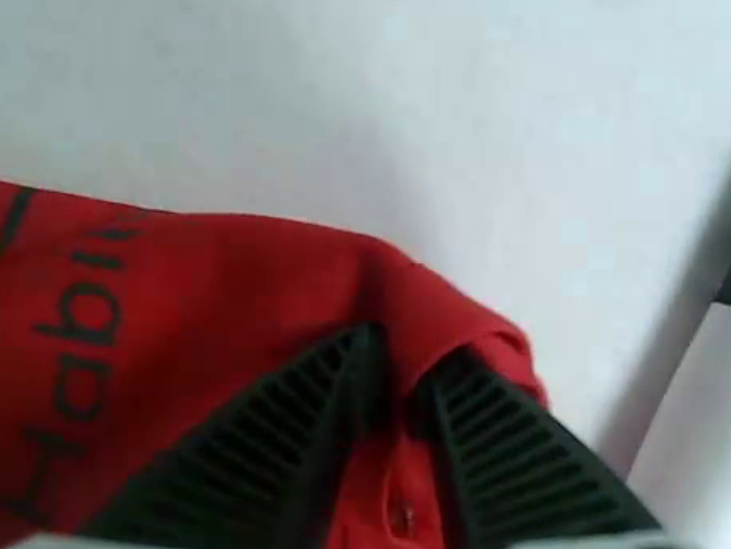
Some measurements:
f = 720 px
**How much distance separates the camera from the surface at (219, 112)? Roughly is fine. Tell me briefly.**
In this image, the depth of the surface at (219, 112) is roughly 7 inches.

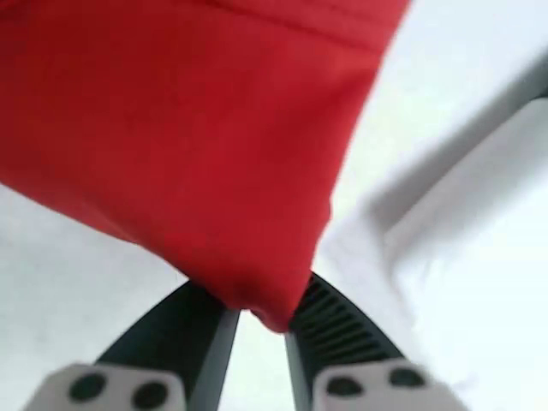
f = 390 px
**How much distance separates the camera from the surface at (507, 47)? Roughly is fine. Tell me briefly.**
In this image, the depth of the surface at (507, 47) is roughly 5 inches.

